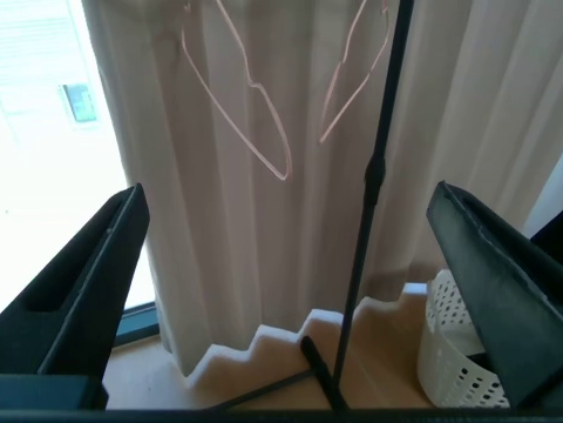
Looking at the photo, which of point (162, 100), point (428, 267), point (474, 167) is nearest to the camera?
point (162, 100)

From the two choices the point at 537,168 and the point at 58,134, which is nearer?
the point at 58,134

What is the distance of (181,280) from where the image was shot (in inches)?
40.01

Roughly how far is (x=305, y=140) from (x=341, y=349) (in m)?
0.577

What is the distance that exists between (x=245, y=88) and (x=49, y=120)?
0.498m

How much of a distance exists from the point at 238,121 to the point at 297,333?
2.855 feet

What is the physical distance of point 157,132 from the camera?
75.5 centimetres

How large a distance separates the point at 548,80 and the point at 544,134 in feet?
0.736

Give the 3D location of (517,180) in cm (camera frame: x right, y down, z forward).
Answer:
(81.0, -10.7, 135.3)

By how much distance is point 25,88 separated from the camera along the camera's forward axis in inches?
32.67

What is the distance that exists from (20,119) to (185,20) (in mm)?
515

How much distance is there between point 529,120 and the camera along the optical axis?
1.152m

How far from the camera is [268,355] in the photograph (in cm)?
134.0

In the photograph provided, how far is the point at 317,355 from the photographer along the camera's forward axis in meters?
1.315

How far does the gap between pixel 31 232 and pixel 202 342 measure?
0.611 metres

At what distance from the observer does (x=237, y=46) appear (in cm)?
72.1

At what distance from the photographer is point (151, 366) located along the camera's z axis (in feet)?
4.218

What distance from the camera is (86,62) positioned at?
84.2cm

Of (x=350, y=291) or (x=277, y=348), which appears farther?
(x=277, y=348)

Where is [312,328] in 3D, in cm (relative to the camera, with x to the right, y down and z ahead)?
(11.2, 43.2, 142.8)

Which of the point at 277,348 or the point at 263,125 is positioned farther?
the point at 277,348

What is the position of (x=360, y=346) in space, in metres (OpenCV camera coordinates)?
(0.279, 0.478, 1.377)

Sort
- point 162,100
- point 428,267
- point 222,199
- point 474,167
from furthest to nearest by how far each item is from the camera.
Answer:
point 428,267, point 474,167, point 222,199, point 162,100
